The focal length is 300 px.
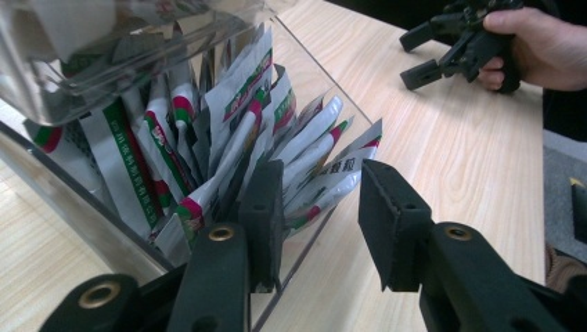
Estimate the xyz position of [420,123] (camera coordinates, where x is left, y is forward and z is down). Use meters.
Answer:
(-0.131, 0.312, -0.044)

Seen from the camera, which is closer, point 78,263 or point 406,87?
point 78,263

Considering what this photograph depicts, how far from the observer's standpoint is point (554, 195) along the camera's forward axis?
1.287m

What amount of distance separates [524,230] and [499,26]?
0.196 m

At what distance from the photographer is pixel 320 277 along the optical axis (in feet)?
0.645

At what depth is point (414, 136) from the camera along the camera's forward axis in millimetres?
297

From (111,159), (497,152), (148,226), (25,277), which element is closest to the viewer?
(111,159)

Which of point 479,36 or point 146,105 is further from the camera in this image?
point 479,36

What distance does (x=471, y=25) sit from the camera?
0.317 metres

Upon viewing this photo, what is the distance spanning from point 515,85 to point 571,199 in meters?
1.338

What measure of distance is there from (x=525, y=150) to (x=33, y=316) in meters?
0.418

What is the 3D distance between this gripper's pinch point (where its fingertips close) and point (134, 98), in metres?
0.081

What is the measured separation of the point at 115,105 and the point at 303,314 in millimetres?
150

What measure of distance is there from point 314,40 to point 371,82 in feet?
0.342

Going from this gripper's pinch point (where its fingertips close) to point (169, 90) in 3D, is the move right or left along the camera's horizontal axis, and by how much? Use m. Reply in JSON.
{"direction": "left", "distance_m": 0.059}

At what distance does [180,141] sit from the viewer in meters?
0.116

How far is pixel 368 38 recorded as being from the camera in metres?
0.426

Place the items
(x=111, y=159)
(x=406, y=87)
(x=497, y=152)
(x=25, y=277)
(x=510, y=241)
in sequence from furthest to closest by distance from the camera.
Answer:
(x=406, y=87), (x=497, y=152), (x=510, y=241), (x=25, y=277), (x=111, y=159)

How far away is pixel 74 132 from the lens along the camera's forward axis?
0.109m

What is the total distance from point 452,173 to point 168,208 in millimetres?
241

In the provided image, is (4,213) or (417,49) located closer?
(4,213)

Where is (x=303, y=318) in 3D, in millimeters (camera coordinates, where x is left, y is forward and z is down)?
(-6, 178, 91)

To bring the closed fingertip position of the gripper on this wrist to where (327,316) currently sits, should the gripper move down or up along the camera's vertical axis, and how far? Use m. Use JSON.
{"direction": "down", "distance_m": 0.083}

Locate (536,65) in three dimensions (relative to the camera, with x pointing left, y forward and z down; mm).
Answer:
(-267, 328, -111)

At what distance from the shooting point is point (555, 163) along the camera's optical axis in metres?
1.432

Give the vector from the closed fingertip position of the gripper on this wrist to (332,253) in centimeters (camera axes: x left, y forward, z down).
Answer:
(-1.8, 9.5, 5.3)

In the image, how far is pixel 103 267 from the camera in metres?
0.183
